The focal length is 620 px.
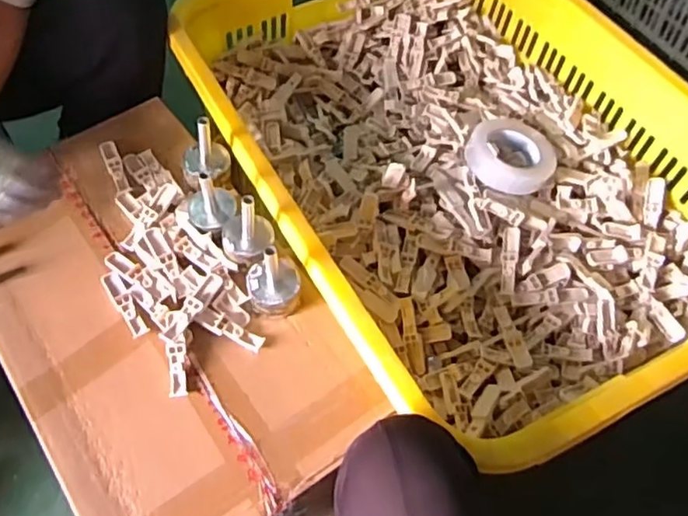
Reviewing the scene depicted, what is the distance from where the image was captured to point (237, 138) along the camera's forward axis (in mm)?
801

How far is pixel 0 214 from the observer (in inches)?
27.23

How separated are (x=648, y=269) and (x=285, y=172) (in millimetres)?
513

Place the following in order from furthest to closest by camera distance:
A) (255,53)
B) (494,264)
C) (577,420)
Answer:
(255,53) → (494,264) → (577,420)

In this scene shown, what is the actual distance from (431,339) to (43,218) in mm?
533

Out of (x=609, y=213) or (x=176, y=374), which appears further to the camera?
(x=609, y=213)

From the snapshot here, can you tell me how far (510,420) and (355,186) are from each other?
380 millimetres

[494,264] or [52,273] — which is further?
[494,264]

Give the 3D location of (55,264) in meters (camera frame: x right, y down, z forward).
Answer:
(-0.363, 0.008, 0.741)

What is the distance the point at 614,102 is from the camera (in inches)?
39.46

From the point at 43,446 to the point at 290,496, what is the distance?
27.2 centimetres

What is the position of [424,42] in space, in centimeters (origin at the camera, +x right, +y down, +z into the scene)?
(13.2, -36.8, 109.8)

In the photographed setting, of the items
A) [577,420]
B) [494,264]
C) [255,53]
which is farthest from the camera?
[255,53]

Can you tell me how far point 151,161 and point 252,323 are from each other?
28.6 cm

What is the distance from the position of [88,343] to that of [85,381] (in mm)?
46

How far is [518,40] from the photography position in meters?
1.11

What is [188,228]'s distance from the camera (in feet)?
2.51

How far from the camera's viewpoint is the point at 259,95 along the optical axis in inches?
39.60

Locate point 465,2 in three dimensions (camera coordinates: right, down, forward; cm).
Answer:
(20.9, -44.9, 114.4)

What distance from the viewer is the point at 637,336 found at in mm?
808

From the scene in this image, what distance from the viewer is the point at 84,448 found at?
631 millimetres

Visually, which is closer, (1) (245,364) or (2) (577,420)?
(2) (577,420)

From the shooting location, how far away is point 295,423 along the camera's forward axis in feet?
2.17
